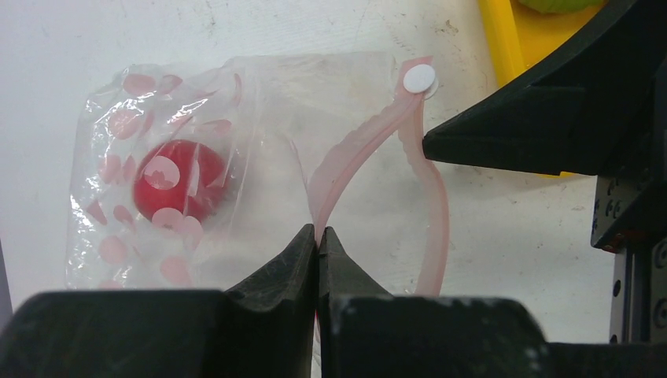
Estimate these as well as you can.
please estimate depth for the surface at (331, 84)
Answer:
About 13.2 inches from the camera.
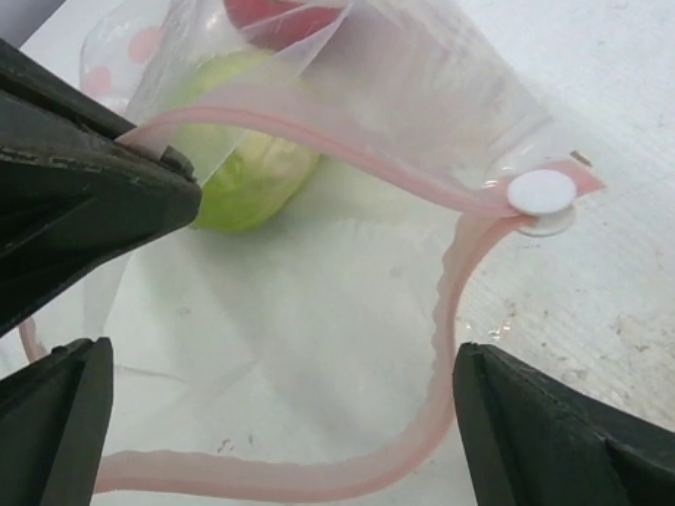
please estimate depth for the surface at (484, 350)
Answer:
About 5.3 inches from the camera.
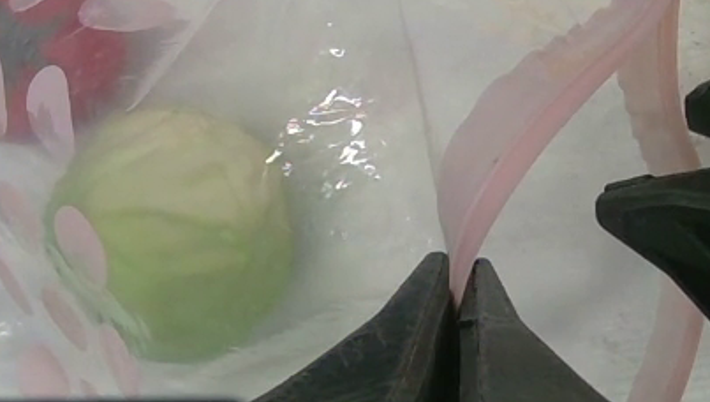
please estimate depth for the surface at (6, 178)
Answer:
About 13.5 inches from the camera.
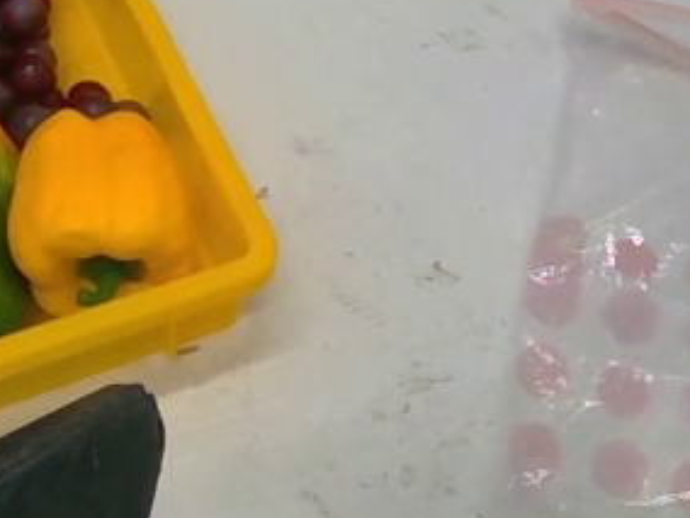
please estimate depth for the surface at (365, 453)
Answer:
About 18.1 inches from the camera.
